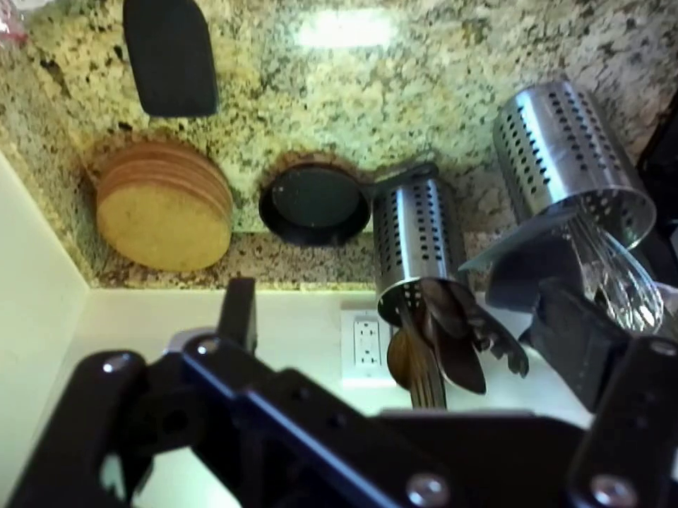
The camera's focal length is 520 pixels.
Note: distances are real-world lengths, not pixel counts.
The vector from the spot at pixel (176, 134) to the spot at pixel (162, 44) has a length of 13.5 centimetres.
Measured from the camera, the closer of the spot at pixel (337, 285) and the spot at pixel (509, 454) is the spot at pixel (509, 454).
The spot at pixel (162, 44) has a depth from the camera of 57.1 centimetres.
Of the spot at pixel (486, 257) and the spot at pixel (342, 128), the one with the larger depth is the spot at pixel (342, 128).
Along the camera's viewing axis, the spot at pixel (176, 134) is 68.1 centimetres out.
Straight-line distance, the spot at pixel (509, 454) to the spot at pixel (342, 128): 61.6 centimetres.
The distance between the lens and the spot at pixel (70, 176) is 68.7 centimetres.
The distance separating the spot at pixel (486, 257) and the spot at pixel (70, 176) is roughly 55.7 centimetres.
